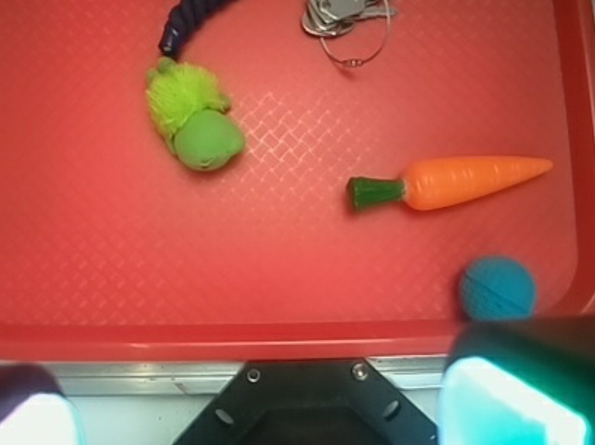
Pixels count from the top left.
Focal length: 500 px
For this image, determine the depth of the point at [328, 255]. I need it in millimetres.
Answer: around 297 mm
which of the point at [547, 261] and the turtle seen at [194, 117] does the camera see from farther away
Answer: the point at [547, 261]
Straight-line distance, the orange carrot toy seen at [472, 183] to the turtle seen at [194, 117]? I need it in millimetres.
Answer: around 163 mm
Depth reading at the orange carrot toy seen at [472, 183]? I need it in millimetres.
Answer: around 290 mm
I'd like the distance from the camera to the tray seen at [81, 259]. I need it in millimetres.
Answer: around 284 mm
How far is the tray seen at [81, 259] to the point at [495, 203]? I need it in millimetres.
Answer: around 252 mm
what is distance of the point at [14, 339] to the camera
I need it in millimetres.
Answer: around 268 mm
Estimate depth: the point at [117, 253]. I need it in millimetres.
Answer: around 286 mm
